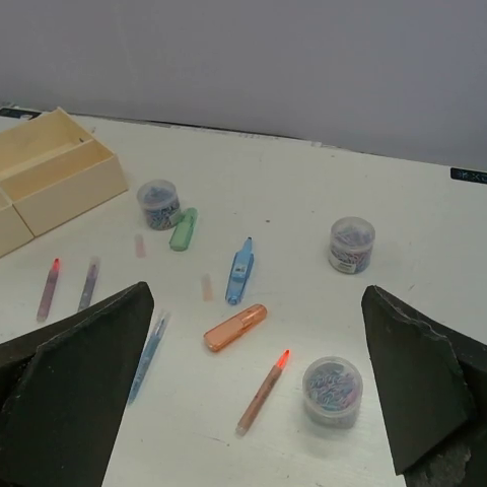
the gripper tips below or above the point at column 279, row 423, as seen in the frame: above
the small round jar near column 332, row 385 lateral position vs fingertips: right 6.4 centimeters
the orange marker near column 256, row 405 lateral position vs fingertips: left 1.2 centimeters
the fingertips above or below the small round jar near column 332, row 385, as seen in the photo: above
